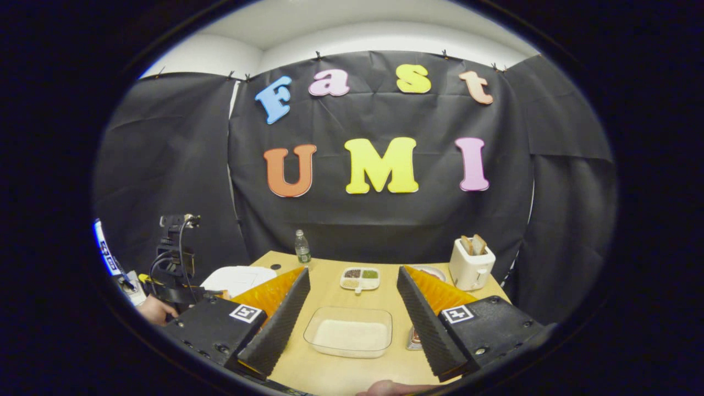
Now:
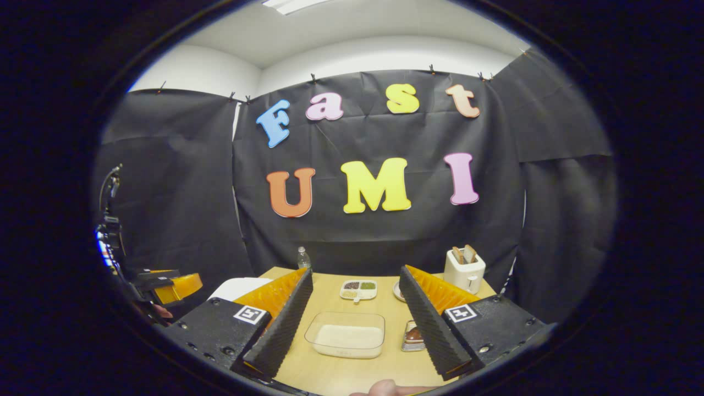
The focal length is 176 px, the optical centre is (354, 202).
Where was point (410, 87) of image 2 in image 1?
[422, 68]
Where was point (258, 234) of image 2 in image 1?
[254, 215]
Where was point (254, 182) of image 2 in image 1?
[250, 160]
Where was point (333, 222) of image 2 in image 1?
[334, 203]
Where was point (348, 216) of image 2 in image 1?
[351, 197]
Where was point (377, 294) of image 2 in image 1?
[379, 284]
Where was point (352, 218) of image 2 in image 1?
[355, 199]
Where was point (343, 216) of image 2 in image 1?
[345, 197]
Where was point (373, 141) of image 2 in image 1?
[380, 119]
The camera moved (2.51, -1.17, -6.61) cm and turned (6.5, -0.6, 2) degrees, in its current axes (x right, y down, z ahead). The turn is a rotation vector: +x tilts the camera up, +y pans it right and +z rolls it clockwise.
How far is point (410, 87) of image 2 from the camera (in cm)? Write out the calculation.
Same point in image 1: (422, 68)
Lens distortion: too large to triangulate
Depth by eye ≈ 83.9 cm
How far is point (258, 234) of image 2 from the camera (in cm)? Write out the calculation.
Same point in image 1: (254, 215)
Lens distortion: too large to triangulate
Depth by eye ≈ 101.1 cm
